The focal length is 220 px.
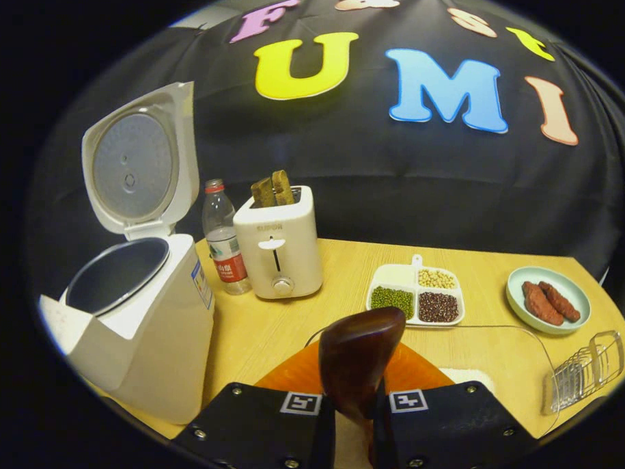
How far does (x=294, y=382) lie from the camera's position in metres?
0.079

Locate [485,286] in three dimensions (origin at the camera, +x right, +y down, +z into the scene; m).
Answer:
(0.313, 0.107, 0.304)

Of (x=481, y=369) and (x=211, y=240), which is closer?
(x=481, y=369)

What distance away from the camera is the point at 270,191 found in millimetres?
346

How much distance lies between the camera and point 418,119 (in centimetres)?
43.9

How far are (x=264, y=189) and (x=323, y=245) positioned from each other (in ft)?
0.791

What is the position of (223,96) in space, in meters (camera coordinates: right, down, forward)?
(-0.324, -0.512, 0.552)

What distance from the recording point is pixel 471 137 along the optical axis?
0.408 metres

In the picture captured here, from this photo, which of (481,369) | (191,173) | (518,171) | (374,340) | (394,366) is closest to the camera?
(374,340)

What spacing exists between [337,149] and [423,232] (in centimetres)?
34.5

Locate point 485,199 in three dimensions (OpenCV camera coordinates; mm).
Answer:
(454, -115, 452)

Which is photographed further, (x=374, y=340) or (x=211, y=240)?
(x=211, y=240)

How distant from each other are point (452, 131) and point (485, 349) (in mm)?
548

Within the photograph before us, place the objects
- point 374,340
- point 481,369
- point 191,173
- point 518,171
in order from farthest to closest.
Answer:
point 518,171 → point 191,173 → point 481,369 → point 374,340

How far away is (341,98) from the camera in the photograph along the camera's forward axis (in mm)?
471

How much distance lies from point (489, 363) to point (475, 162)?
526mm

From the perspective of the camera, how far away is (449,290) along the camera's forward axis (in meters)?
0.304

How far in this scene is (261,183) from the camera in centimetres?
34.8

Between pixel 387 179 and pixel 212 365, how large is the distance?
571 millimetres

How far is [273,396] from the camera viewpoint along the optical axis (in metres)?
0.062

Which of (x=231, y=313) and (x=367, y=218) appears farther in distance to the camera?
(x=367, y=218)

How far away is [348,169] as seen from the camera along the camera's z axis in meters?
0.546

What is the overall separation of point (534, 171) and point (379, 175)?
0.477 metres
